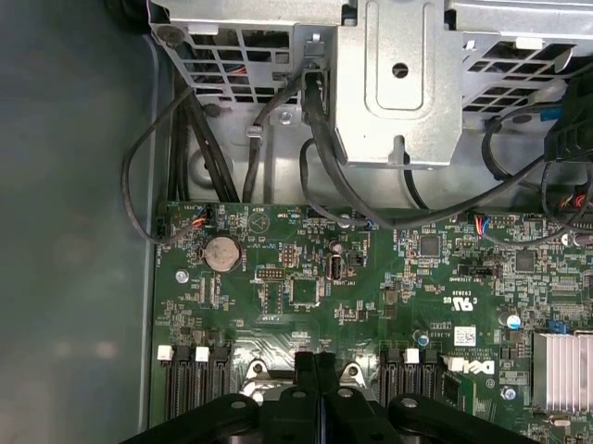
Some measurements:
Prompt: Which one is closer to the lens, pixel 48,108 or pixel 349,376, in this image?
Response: pixel 48,108

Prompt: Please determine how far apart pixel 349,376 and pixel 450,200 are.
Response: 12.6 cm

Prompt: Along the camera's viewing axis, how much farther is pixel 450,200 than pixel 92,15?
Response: 9.1 cm

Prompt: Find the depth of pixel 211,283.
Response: 21.6 cm

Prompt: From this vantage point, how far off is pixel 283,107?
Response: 23.0 cm

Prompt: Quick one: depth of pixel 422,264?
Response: 21.8 cm

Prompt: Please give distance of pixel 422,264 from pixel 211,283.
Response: 12.5 cm

